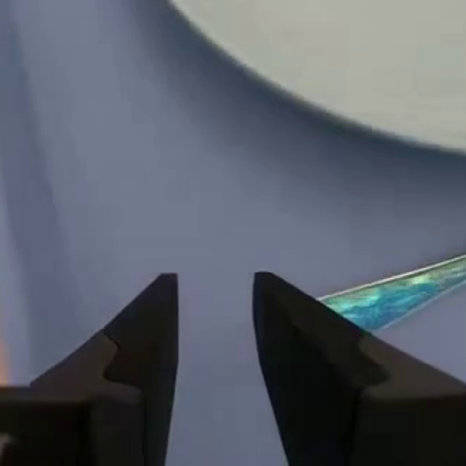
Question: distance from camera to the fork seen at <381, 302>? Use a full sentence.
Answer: The scene depth at the fork seen at <381, 302> is 14.4 centimeters.

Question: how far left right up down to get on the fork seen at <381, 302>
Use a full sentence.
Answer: The planar move that aligns the end effector with the fork seen at <381, 302> is 5.6 centimeters to the right and 2.2 centimeters down.

